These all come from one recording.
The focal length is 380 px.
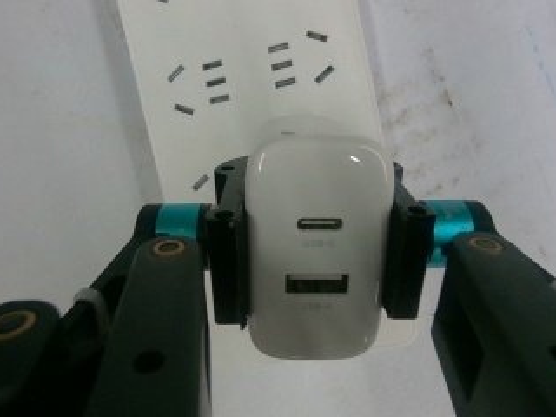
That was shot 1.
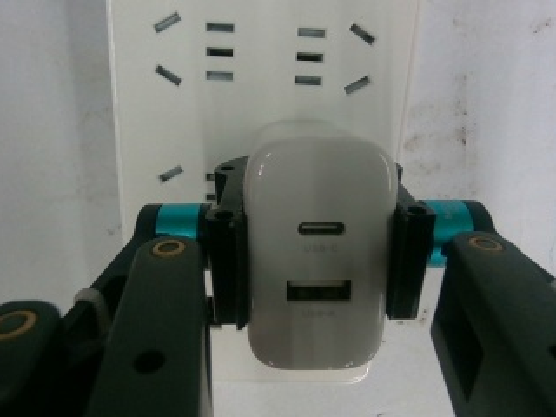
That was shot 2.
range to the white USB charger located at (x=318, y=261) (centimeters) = 8.9
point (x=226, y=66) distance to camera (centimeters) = 10.6
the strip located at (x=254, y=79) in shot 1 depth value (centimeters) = 13.8
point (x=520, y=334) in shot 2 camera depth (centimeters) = 5.4
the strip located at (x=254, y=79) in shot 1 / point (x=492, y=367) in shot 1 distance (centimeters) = 11.5
